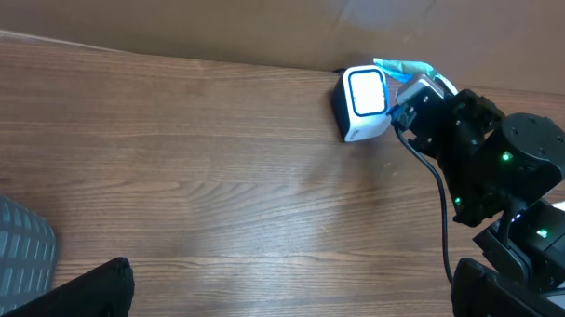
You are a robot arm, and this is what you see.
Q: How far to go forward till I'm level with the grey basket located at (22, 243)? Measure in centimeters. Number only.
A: 19.7
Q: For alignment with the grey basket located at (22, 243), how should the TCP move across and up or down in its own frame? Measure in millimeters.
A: 303 left and 155 down
